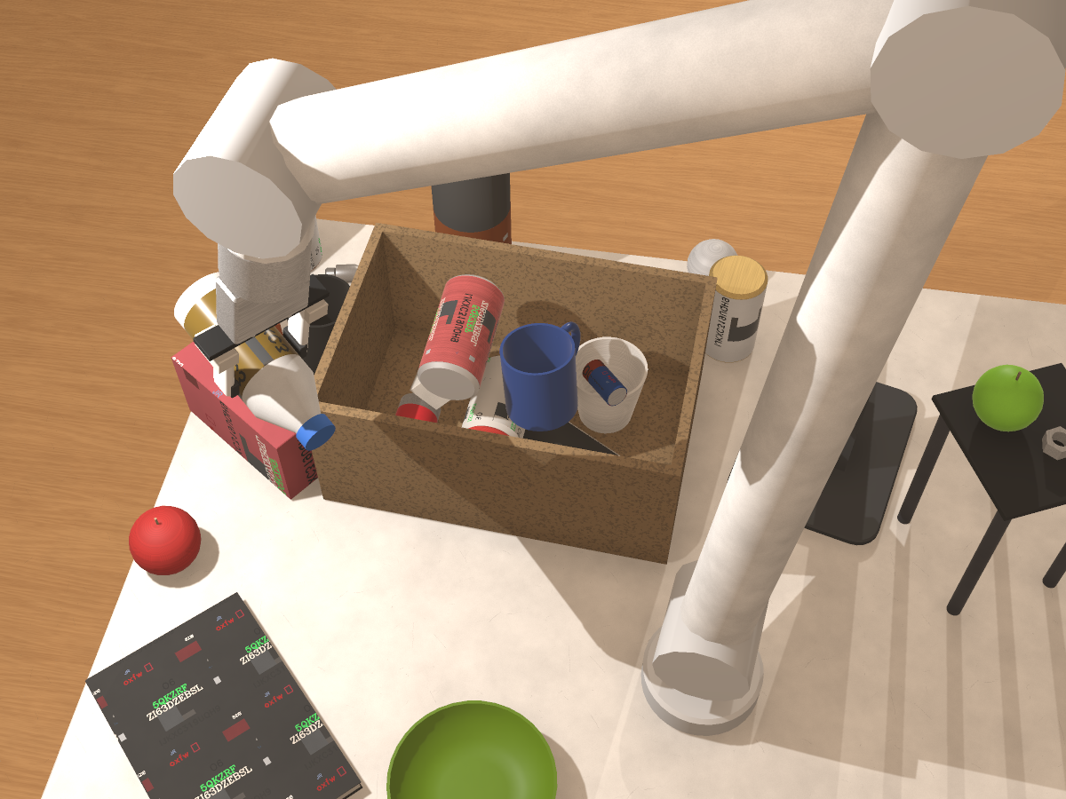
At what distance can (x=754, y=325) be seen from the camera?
151.8cm

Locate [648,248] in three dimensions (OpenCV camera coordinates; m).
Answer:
(0.235, -0.307, 2.678)

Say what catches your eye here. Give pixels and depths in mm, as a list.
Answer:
- bottle (263, 370): 1070 mm
- nut (1052, 446): 1219 mm

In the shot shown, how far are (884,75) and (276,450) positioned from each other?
0.876 metres

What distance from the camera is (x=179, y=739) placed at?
4.172 feet

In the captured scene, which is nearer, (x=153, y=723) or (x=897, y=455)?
(x=153, y=723)

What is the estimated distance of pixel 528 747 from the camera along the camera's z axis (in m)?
1.263

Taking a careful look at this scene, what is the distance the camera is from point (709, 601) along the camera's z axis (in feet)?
3.712

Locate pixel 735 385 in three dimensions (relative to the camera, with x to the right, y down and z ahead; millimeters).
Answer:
(236, -16, 1544)

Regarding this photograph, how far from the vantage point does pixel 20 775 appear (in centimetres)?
202.7

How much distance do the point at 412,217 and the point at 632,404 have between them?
1379mm

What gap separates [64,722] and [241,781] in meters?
0.962

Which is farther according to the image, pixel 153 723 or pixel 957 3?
pixel 153 723

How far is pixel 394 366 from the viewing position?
1555 mm

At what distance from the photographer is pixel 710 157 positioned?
2835 mm

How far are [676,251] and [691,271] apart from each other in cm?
108.5

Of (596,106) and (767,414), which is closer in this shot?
(596,106)

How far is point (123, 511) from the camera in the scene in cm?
230.9
